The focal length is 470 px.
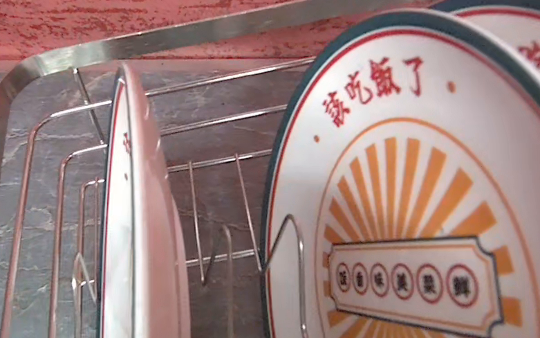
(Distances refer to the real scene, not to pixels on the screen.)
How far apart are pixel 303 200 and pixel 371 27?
0.294 feet

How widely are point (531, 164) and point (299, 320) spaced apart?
0.451 feet

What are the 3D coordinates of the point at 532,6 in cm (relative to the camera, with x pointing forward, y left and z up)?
(14.3, -7.2, 4.3)

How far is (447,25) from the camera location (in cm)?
13.9

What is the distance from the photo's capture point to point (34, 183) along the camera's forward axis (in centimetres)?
31.6

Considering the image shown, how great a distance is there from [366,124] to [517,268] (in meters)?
0.076

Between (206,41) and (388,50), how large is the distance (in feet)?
0.342

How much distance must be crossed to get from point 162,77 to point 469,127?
274 millimetres

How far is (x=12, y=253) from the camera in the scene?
270mm

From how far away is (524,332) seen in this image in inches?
5.16

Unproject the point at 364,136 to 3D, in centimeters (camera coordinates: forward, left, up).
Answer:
(19.6, -3.6, 1.3)

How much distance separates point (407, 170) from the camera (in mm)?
173

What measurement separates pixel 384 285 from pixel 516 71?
88mm

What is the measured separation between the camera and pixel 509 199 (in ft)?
0.439

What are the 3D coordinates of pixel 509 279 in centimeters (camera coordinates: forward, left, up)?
(13.6, -6.0, -2.6)

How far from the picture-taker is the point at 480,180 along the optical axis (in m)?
0.143

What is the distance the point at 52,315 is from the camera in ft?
0.854

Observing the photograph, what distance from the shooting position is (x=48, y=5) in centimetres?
35.8
